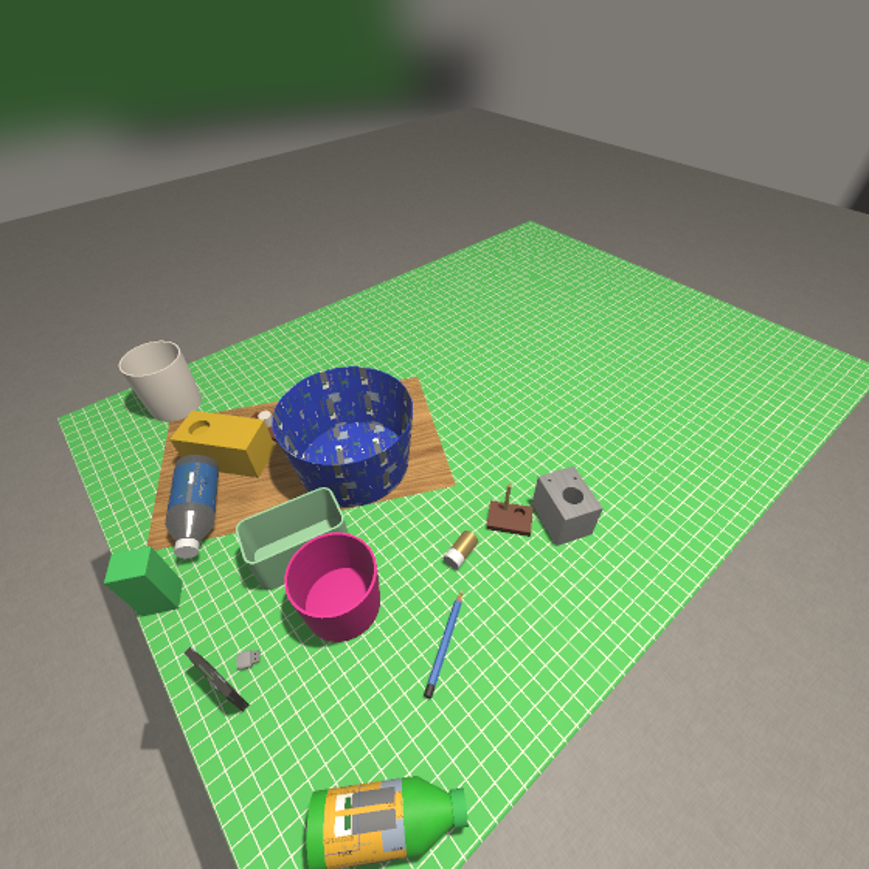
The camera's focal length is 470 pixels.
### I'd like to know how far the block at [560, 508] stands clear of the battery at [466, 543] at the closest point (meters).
0.106 metres

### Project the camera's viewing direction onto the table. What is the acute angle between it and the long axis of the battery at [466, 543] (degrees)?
37 deg

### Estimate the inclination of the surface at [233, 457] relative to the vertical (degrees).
0 deg

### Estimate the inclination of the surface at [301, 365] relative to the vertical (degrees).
90 deg

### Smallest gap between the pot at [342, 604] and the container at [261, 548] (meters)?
0.009 metres

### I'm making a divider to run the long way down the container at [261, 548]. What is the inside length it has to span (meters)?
0.127 metres

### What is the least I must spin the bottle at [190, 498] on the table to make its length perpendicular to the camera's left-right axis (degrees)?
13 deg

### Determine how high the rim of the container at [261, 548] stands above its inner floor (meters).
0.072 metres

